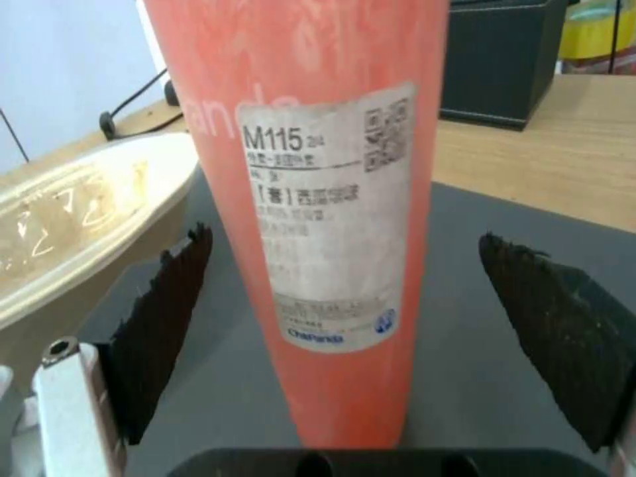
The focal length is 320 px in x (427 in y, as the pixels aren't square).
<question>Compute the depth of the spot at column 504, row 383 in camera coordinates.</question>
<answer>It's about 6.2 inches away.</answer>
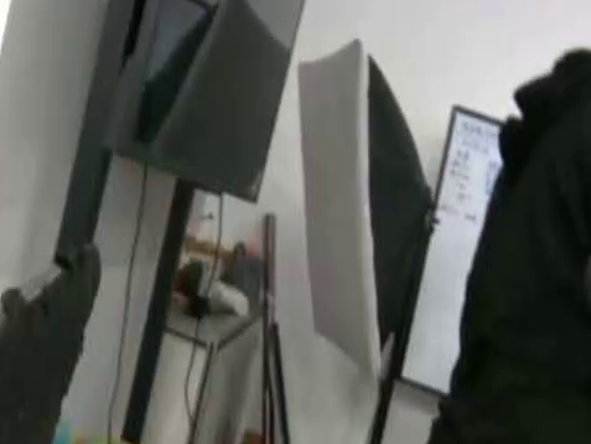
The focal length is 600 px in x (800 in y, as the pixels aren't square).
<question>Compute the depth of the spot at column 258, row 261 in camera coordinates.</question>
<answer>It's about 103.0 inches away.</answer>
